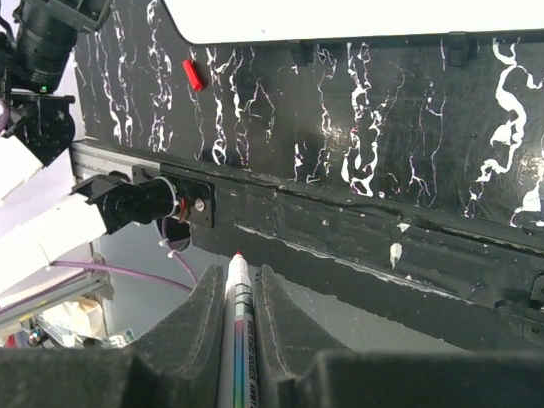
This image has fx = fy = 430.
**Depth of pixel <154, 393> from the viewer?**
1.3 inches

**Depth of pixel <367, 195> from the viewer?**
18.7 inches

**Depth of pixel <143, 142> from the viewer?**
27.9 inches

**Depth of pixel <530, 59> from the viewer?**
13.8 inches

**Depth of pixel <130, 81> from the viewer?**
27.1 inches

